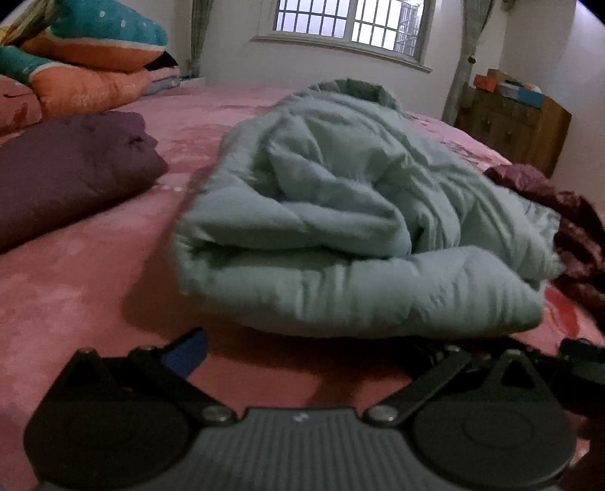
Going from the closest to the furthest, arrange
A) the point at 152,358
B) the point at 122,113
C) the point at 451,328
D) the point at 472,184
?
the point at 152,358, the point at 451,328, the point at 472,184, the point at 122,113

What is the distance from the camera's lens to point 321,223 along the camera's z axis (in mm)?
129

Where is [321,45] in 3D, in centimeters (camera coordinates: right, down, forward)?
(14.4, -182.5, 179.4)

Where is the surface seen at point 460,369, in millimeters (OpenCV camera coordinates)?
(50, 33, 77)

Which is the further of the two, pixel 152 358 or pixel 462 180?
pixel 462 180

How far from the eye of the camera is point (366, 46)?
1.83m

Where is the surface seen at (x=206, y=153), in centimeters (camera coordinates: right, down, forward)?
(-14.9, -17.4, 38.9)

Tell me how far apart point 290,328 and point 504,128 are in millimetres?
2246

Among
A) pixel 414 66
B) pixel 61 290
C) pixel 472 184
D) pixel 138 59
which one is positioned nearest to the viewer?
pixel 61 290

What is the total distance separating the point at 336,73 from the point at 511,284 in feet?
8.06

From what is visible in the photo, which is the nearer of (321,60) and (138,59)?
(138,59)

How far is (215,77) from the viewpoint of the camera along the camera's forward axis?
1.94m

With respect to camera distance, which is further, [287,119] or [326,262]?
[287,119]

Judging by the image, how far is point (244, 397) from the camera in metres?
0.13

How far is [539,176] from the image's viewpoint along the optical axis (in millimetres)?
367

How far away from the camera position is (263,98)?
0.85 metres

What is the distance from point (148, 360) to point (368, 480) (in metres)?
0.08

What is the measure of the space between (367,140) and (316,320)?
0.431ft

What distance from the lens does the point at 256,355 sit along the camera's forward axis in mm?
155

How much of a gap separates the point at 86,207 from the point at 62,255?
0.251 feet

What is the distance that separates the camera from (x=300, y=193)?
0.16 m

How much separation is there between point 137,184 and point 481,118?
2480 millimetres

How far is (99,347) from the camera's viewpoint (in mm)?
136
